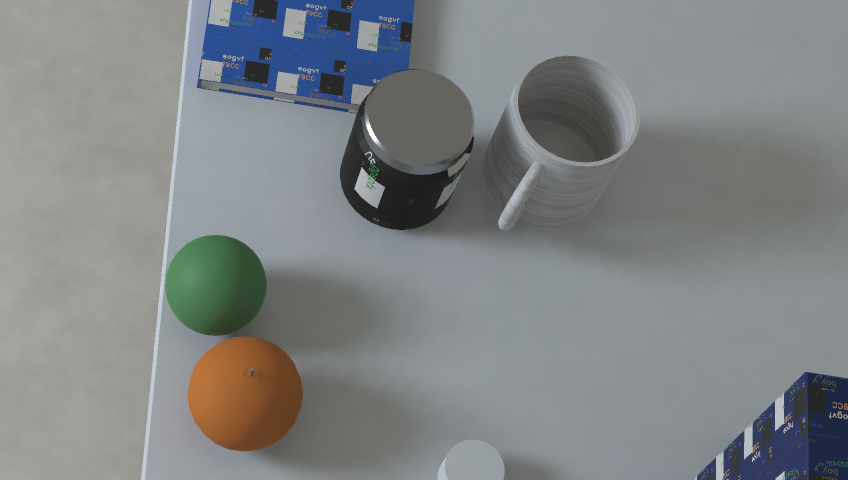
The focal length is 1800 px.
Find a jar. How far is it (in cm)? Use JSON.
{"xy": [407, 149], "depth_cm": 118.7}
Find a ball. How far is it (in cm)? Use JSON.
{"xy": [215, 285], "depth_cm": 115.7}
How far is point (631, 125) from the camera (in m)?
1.24
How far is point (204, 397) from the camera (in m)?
1.13
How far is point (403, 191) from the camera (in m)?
1.21
